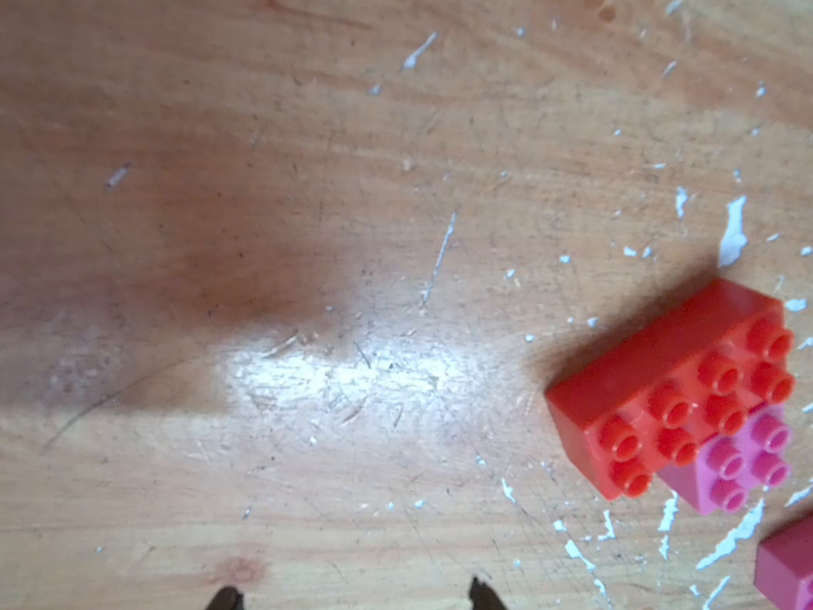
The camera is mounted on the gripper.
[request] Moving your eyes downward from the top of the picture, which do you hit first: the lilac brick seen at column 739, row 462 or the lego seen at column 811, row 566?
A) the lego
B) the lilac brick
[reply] B)
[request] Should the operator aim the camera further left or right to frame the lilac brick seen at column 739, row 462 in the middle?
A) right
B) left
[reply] A)
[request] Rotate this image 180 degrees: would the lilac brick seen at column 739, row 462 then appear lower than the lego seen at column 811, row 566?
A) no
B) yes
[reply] B)
